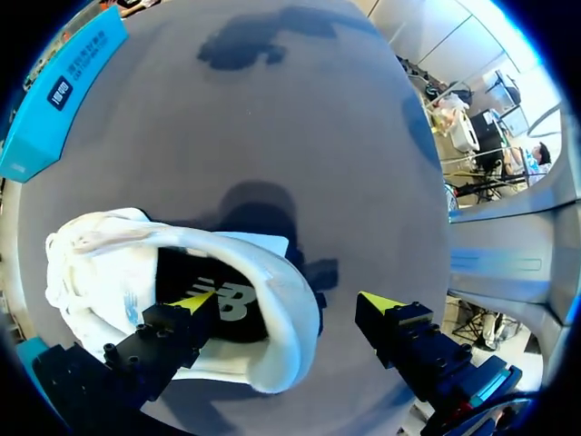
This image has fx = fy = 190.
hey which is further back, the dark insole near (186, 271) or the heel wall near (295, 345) the dark insole
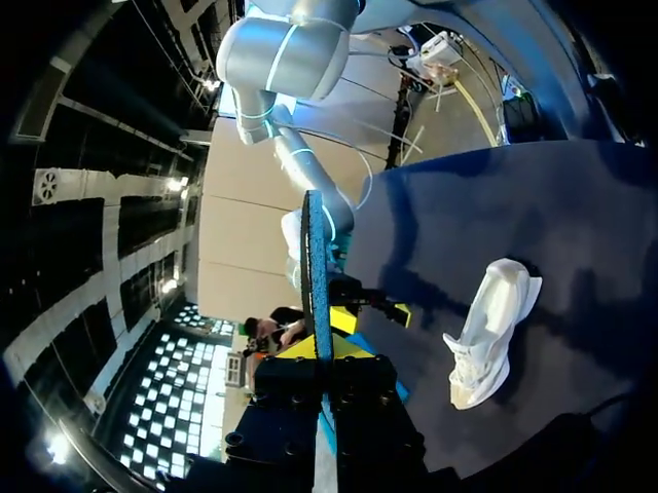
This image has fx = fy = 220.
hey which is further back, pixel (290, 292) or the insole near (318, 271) pixel (290, 292)
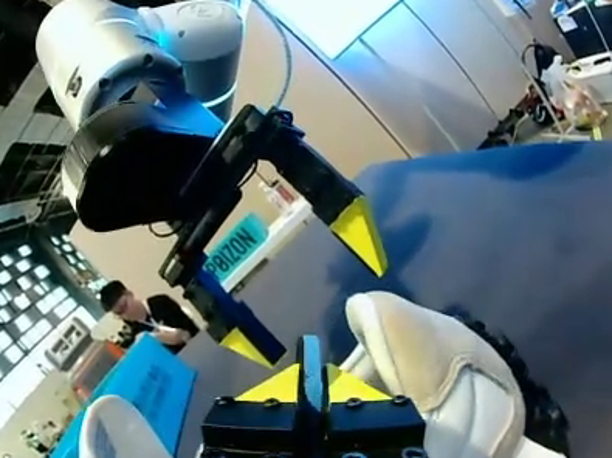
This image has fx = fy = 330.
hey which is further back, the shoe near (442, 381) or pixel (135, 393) pixel (135, 393)
